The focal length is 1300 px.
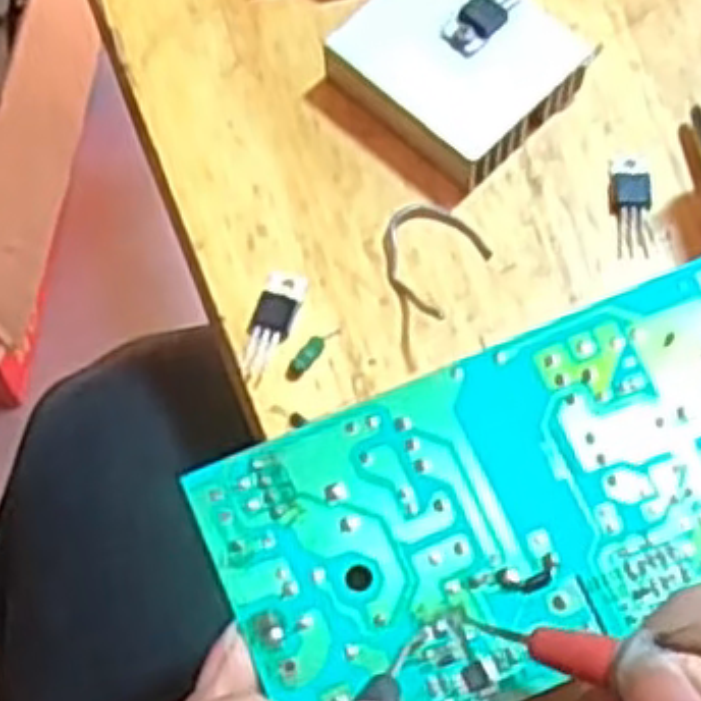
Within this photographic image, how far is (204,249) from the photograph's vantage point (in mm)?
341

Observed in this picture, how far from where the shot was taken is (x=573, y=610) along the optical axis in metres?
0.259

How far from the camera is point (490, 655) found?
257 millimetres

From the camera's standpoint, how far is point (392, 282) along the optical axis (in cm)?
33.5

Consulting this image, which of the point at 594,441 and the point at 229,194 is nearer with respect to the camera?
the point at 594,441

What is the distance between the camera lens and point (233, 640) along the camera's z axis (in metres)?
0.261

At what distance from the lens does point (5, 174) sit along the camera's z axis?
779mm

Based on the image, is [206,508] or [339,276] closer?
[206,508]

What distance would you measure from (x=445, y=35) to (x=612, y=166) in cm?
5.6

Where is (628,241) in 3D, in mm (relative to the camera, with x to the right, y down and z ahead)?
(73, -29, 338)

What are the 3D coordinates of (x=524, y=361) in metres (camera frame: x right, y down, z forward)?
(0.038, 0.002, 0.281)

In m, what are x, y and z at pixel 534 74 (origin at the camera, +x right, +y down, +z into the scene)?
(0.048, -0.071, 0.339)

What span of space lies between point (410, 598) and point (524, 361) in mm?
57

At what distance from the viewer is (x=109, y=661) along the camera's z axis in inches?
13.56

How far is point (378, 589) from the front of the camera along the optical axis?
0.869ft

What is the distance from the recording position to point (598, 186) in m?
0.344

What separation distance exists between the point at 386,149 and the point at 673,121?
7.8cm

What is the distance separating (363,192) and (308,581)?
0.120 meters

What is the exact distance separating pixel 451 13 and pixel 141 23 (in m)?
0.087

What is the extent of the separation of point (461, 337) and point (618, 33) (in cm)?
10.4

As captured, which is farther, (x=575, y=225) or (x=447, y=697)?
(x=575, y=225)
